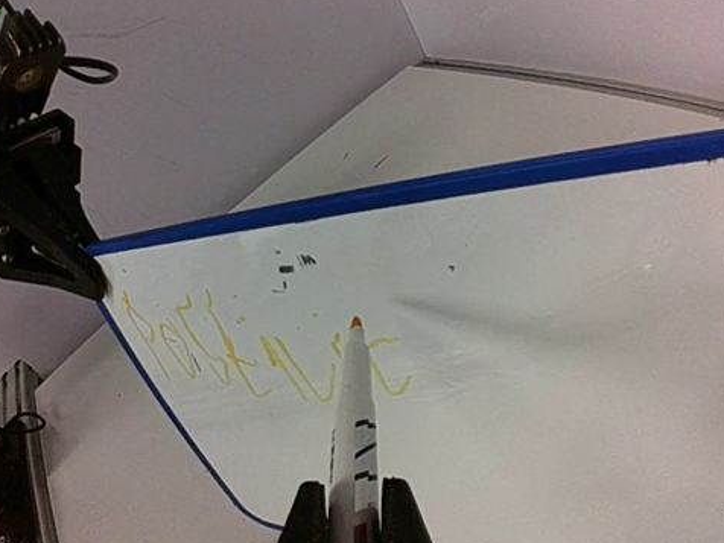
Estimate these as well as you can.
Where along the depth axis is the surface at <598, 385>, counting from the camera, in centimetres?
about 15.3 cm
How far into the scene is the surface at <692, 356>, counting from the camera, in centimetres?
about 13.3 cm
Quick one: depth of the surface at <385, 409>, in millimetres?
about 198 mm
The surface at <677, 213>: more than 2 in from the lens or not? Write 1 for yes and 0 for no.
1
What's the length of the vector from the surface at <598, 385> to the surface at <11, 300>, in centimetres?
about 67.0 cm
